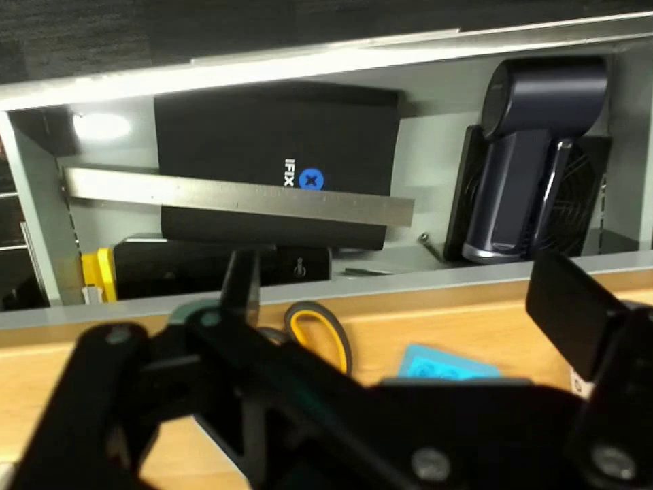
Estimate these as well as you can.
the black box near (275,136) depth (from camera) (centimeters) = 41.1
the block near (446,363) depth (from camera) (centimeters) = 33.2
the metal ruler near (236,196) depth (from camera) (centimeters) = 42.5
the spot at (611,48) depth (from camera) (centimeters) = 40.6
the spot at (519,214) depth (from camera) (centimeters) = 42.0
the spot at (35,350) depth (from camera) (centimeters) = 33.5
